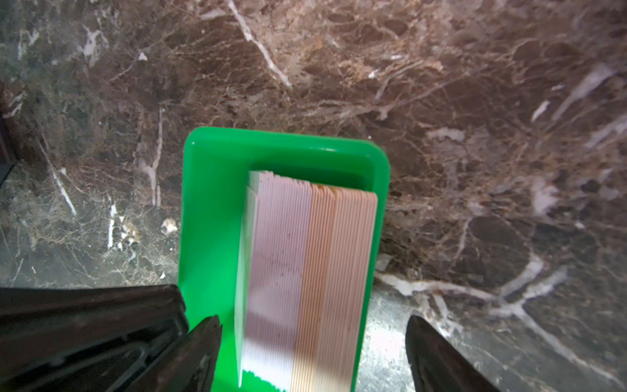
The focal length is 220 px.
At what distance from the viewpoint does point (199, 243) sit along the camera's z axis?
11.4 cm

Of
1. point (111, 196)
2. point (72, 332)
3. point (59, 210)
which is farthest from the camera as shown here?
point (59, 210)

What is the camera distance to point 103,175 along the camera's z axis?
0.192 m

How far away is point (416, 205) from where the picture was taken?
0.111m

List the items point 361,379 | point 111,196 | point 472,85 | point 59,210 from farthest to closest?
point 59,210 > point 111,196 > point 361,379 > point 472,85

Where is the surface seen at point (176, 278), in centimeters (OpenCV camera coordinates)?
(-10.5, 5.4, 17.2)

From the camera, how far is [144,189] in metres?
0.176

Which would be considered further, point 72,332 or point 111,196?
point 111,196

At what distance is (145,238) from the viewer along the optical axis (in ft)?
0.591

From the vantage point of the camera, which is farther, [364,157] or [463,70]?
[463,70]

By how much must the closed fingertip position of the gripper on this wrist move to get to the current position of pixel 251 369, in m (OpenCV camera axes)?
(-0.026, 0.020, 0.005)

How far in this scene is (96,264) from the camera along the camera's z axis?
20.5 cm

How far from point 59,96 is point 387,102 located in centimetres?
29.3

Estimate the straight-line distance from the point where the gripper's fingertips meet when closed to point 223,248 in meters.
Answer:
0.063

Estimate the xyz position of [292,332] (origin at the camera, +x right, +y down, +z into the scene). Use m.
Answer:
(-0.008, 0.050, 0.091)

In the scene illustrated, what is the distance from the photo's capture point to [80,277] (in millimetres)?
216

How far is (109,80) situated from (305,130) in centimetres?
18.0

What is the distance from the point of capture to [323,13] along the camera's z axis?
0.120m

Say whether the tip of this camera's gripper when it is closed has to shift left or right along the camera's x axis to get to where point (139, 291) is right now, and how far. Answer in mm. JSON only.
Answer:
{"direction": "left", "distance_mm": 64}

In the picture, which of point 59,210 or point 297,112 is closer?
point 297,112

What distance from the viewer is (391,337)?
0.394 feet

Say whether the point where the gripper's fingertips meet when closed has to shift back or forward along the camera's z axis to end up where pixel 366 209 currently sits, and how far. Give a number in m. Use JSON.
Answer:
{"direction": "back", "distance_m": 0.017}

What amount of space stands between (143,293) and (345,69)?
0.133 meters

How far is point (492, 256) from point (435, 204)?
0.033m

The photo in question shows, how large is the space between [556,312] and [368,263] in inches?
3.63

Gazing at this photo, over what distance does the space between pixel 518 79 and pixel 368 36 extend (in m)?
0.069

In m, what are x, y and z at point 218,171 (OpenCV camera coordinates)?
(-0.050, -0.016, 0.118)
